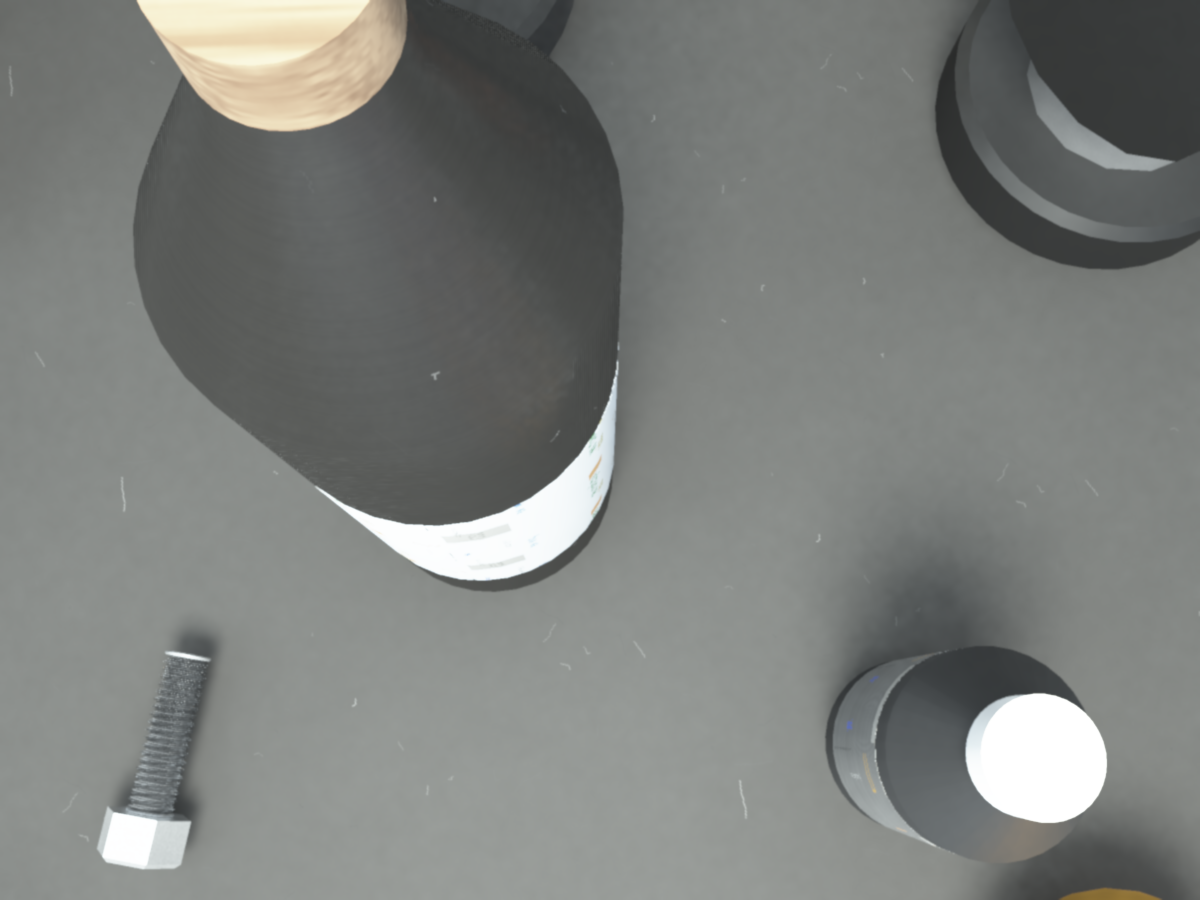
point <8, 846> or the bottle near <394, 268> in front	the bottle near <394, 268>
which farther point <454, 261> or the bolt near <158, 777>	the bolt near <158, 777>
measured depth of point <1183, 211>	429 mm
